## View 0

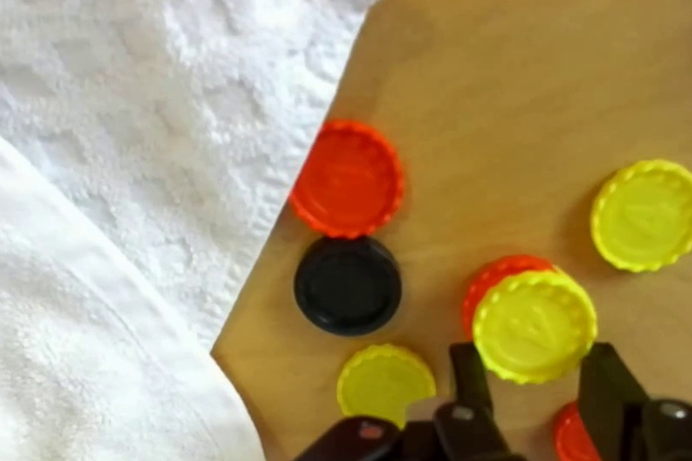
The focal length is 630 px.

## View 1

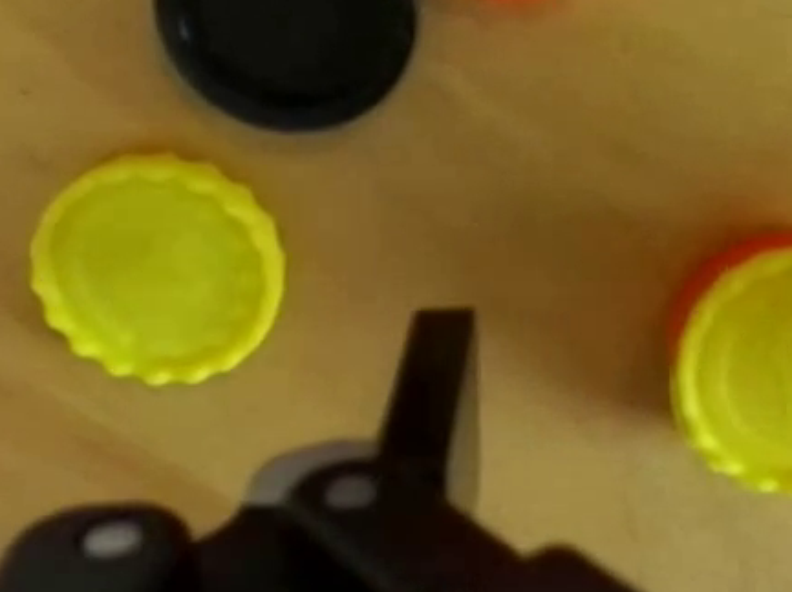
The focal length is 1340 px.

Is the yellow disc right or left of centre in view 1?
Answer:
left
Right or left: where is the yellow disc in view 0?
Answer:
right
